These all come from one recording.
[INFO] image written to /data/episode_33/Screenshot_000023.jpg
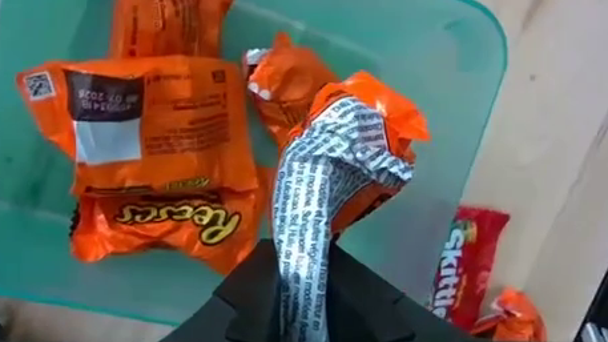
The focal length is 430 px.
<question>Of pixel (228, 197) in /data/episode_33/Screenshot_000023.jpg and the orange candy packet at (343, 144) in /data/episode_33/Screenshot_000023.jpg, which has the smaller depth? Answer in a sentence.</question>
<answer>Weighing pixel (228, 197) in /data/episode_33/Screenshot_000023.jpg against the orange candy packet at (343, 144) in /data/episode_33/Screenshot_000023.jpg for camera distance, the nearer is the orange candy packet at (343, 144) in /data/episode_33/Screenshot_000023.jpg.</answer>
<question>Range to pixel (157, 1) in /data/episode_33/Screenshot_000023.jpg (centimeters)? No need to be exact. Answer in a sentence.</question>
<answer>From the lens, pixel (157, 1) in /data/episode_33/Screenshot_000023.jpg is about 15 centimeters away.</answer>
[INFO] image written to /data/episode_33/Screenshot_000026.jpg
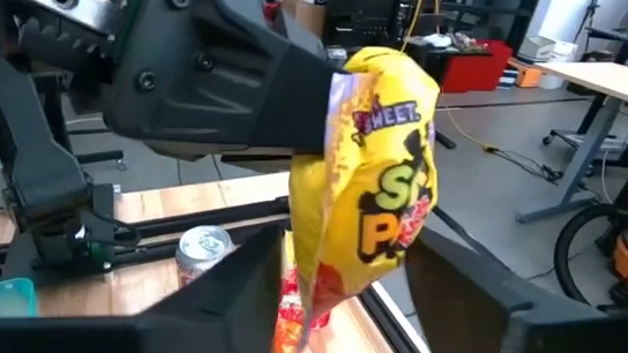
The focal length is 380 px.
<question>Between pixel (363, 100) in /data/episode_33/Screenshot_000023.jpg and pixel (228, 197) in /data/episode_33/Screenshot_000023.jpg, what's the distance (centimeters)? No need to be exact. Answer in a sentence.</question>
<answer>In the real scene, pixel (363, 100) in /data/episode_33/Screenshot_000023.jpg and pixel (228, 197) in /data/episode_33/Screenshot_000023.jpg are separated by 8 centimeters, point to point.</answer>
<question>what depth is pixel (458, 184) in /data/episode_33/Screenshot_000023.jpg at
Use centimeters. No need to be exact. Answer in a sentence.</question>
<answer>In camera coordinates, pixel (458, 184) in /data/episode_33/Screenshot_000023.jpg has a depth of 23 centimeters.</answer>
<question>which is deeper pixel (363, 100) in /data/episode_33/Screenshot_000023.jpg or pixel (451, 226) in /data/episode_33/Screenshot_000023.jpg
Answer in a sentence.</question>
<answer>Between pixel (363, 100) in /data/episode_33/Screenshot_000023.jpg and pixel (451, 226) in /data/episode_33/Screenshot_000023.jpg, the more distant from the lens is pixel (451, 226) in /data/episode_33/Screenshot_000023.jpg.</answer>
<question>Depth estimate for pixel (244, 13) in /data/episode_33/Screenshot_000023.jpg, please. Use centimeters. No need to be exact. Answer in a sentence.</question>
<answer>Measured from the camera, pixel (244, 13) in /data/episode_33/Screenshot_000023.jpg is 19 centimeters away.</answer>
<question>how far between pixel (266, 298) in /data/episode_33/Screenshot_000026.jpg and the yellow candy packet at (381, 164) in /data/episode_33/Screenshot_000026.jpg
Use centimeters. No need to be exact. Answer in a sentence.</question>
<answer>The estimated distance from the yellow candy packet at (381, 164) in /data/episode_33/Screenshot_000026.jpg to pixel (266, 298) in /data/episode_33/Screenshot_000026.jpg is 4 centimeters.</answer>
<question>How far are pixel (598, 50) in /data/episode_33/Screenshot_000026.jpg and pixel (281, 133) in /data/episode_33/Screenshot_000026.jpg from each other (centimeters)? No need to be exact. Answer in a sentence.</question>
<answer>From pixel (598, 50) in /data/episode_33/Screenshot_000026.jpg to pixel (281, 133) in /data/episode_33/Screenshot_000026.jpg it is 580 centimeters.</answer>
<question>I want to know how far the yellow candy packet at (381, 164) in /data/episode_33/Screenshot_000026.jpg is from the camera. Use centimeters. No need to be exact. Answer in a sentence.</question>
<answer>The depth at the yellow candy packet at (381, 164) in /data/episode_33/Screenshot_000026.jpg is 8 centimeters.</answer>
